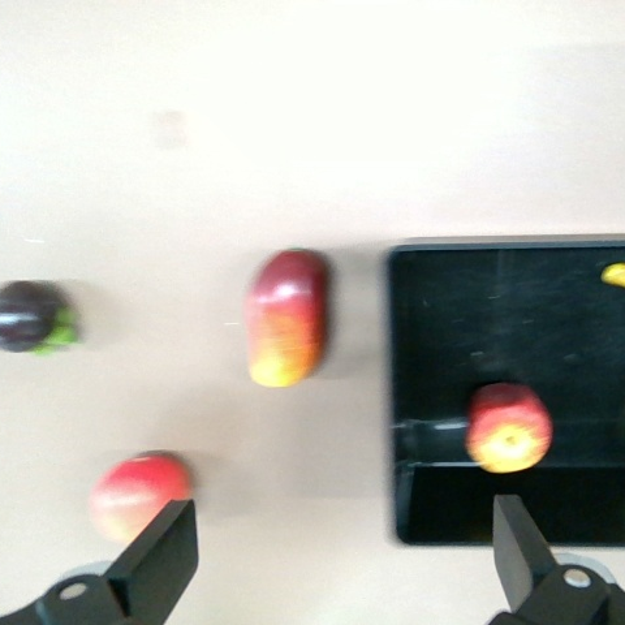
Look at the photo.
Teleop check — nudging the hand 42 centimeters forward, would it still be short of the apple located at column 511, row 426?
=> nope
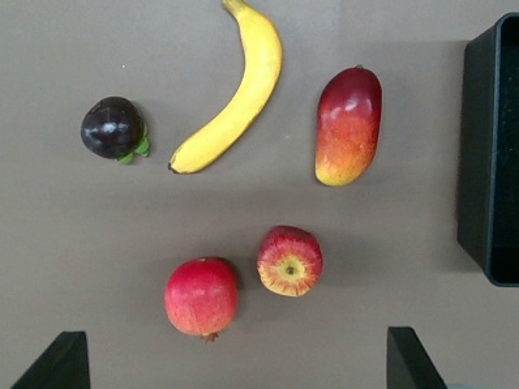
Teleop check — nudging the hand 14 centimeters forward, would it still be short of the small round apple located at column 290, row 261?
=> yep
